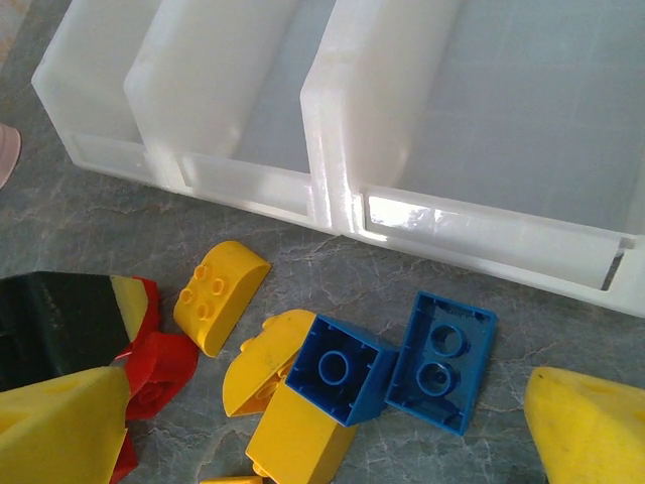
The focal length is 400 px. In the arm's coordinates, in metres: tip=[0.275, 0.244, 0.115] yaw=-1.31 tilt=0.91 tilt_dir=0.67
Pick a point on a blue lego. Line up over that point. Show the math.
Blue lego: pixel (439, 368)
Spot straight below the gripper: (417, 386)
Gap right in the image: about 0.009 m
Gap up in the image: about 0.007 m
Image right, in the arm's axes = (cos(yaw), sin(yaw)) = (cos(-1.31), sin(-1.31)) = (0.258, -0.966)
Image up, in the arm's axes = (-sin(yaw), cos(yaw)) = (0.966, 0.258)
Move = gap right * image right + gap up * image up = 0.009 * (0.258, -0.966) + 0.007 * (0.966, 0.258) = (0.009, -0.007) m
Goal = tip + move = (0.275, 0.244) + (0.009, -0.007) = (0.284, 0.237) m
Length of the move = sqrt(0.009^2 + (-0.007)^2) = 0.011 m
Lined up already (within 0.02 m)? 0.011 < 0.02, so yes
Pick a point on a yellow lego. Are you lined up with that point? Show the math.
Yellow lego: pixel (220, 289)
Spot straight below the gripper: (417, 386)
Gap right in the image: about -0.104 m
Gap up in the image: about 0.051 m
Image right, in the arm's axes = (cos(yaw), sin(yaw)) = (cos(-1.31), sin(-1.31)) = (0.258, -0.966)
Image up, in the arm's axes = (-sin(yaw), cos(yaw)) = (0.966, 0.258)
Move = gap right * image right + gap up * image up = -0.104 * (0.258, -0.966) + 0.051 * (0.966, 0.258) = (0.022, 0.114) m
Goal = tip + move = (0.275, 0.244) + (0.022, 0.114) = (0.297, 0.358) m
Length of the move = sqrt(0.022^2 + 0.114^2) = 0.116 m
Lined up (within 0.02 m)? 0.116 >= 0.02, so no
